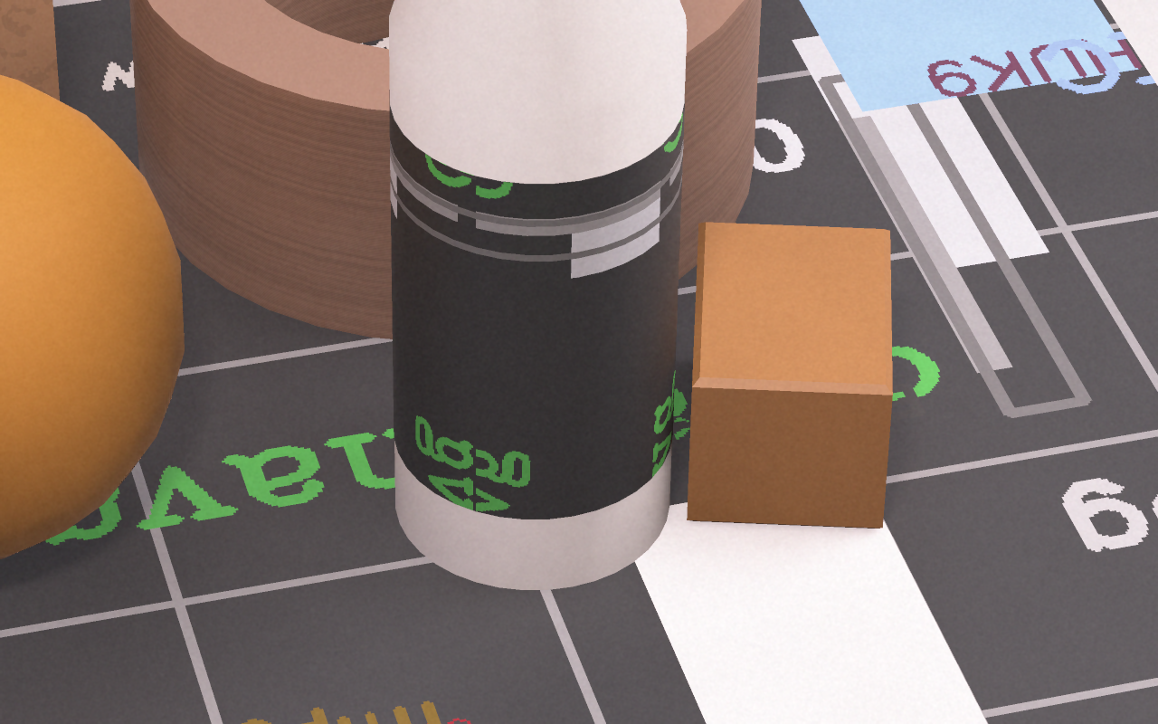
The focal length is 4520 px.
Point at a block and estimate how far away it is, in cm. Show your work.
Position in the image: (791, 376)
Opposite edges: (787, 524), (798, 225)
Size in the image = √((798 − 787)² + (524 − 225)²) = 299 px
True size ≈ 5.1 cm
Distance = focal length × true size ÷ size in the image = 4520 × 5.1 ÷ 299 = 77.1 cm
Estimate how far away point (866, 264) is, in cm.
74.3
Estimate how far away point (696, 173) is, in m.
0.78
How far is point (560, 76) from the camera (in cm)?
66.4
